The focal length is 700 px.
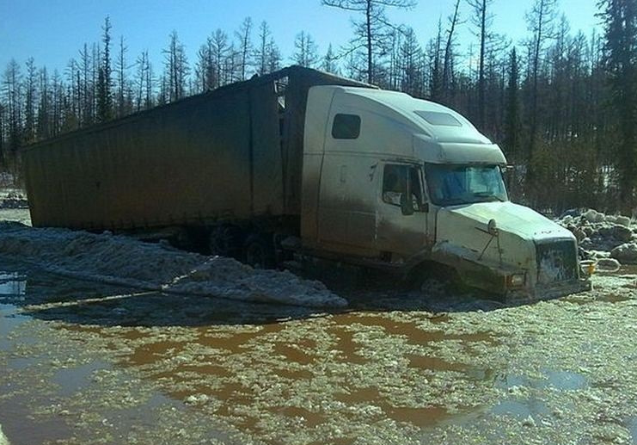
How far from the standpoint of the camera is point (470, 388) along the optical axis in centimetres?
714

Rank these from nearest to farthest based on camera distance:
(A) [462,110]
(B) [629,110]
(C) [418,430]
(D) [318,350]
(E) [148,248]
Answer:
(C) [418,430] → (D) [318,350] → (E) [148,248] → (B) [629,110] → (A) [462,110]

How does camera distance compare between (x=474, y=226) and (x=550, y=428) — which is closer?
(x=550, y=428)

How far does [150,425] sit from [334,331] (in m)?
4.19

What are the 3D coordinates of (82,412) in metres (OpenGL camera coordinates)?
(-2.11, -1.70, -6.24)

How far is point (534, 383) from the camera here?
731 cm

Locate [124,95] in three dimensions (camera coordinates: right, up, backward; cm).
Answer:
(-2190, 1434, -7899)

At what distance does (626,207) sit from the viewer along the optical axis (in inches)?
1168

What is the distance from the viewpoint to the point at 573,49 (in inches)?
3162

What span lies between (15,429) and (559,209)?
27.8m

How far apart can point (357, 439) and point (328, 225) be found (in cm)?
798

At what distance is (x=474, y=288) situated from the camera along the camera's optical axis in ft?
37.9

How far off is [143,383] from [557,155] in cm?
2832

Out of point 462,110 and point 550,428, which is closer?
point 550,428

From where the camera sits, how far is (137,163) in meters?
17.9

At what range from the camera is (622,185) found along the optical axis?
31.3 metres

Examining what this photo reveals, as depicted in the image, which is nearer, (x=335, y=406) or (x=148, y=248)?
(x=335, y=406)

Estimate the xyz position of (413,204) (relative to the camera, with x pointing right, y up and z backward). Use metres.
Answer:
(1.63, 0.31, -12.03)

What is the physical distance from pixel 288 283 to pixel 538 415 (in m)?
6.71

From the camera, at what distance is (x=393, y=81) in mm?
75256

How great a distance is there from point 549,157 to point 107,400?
2877 centimetres

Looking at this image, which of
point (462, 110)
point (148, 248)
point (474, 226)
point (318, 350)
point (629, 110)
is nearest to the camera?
point (318, 350)

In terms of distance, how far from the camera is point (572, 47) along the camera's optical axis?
80.4 metres
